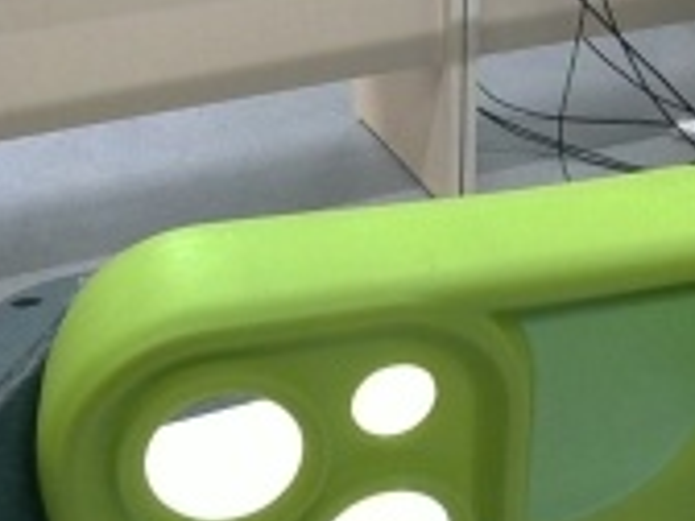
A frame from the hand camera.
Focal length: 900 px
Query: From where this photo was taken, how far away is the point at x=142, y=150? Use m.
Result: 2.22
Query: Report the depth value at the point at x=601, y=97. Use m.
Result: 2.17
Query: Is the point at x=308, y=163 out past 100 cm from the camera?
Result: yes
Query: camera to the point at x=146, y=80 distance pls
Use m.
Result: 1.55
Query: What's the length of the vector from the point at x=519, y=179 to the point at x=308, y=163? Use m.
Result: 0.51
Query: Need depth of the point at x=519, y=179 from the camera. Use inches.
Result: 74
